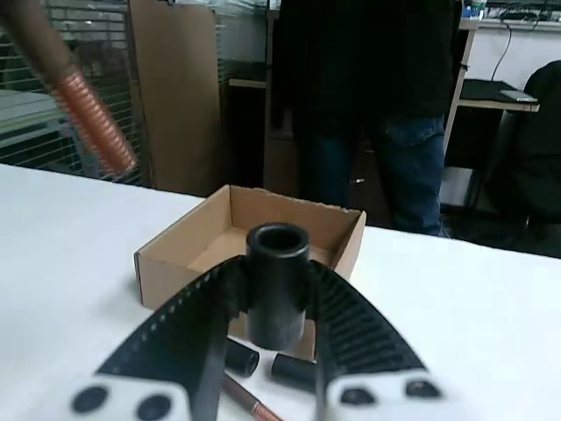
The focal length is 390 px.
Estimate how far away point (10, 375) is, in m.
0.249
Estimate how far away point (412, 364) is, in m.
0.085
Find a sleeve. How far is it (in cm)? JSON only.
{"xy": [278, 284], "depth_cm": 12.0}
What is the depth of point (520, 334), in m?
0.309
